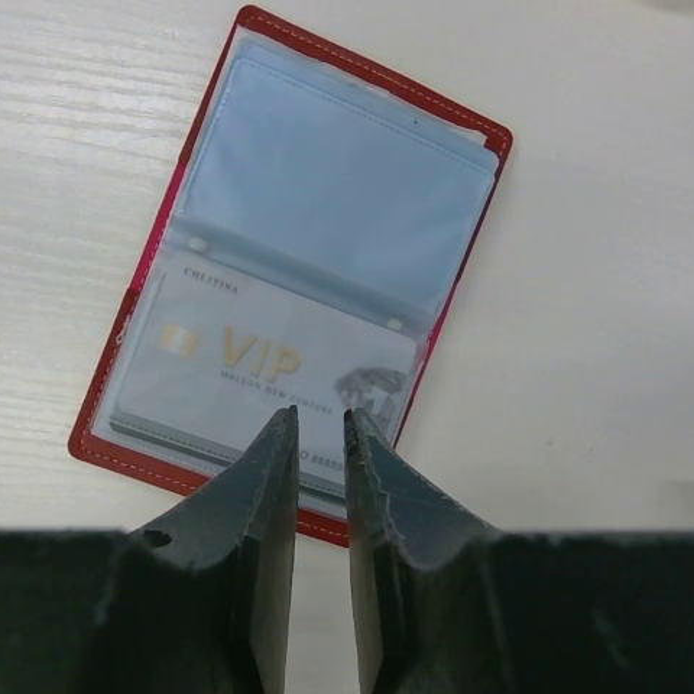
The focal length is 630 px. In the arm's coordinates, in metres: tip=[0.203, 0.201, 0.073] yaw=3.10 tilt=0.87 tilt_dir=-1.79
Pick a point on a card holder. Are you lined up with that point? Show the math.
Card holder: at (339, 188)
Spot straight below the gripper: (286, 394)
Error right in the image ≈ 0.017 m
Error up in the image ≈ 0.068 m
Image right, in the arm's axes = (cos(yaw), sin(yaw)) = (cos(3.10), sin(3.10)) = (-0.999, 0.042)
Image up, in the arm's axes = (-sin(yaw), cos(yaw)) = (-0.042, -0.999)
Move = error right × image right + error up × image up = 0.017 × (-0.999, 0.042) + 0.068 × (-0.042, -0.999) = (-0.020, -0.067) m
Target = tip + move = (0.203, 0.201) + (-0.020, -0.067) = (0.183, 0.134) m
Length of the move = √((-0.020)² + (-0.067)²) = 0.070 m
Lined up (within 0.02 m)? 0.070 ≥ 0.02, so no
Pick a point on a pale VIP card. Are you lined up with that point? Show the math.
Pale VIP card: at (252, 354)
Spot straight below the gripper: (286, 394)
Error right in the image ≈ -0.012 m
Error up in the image ≈ 0.013 m
Image right, in the arm's axes = (cos(yaw), sin(yaw)) = (cos(3.10), sin(3.10)) = (-0.999, 0.042)
Image up, in the arm's axes = (-sin(yaw), cos(yaw)) = (-0.042, -0.999)
Move = error right × image right + error up × image up = -0.012 × (-0.999, 0.042) + 0.013 × (-0.042, -0.999) = (0.011, -0.013) m
Target = tip + move = (0.203, 0.201) + (0.011, -0.013) = (0.214, 0.188) m
Length of the move = √(0.011² + (-0.013)²) = 0.017 m
Lined up (within 0.02 m)? 0.017 < 0.02, so yes
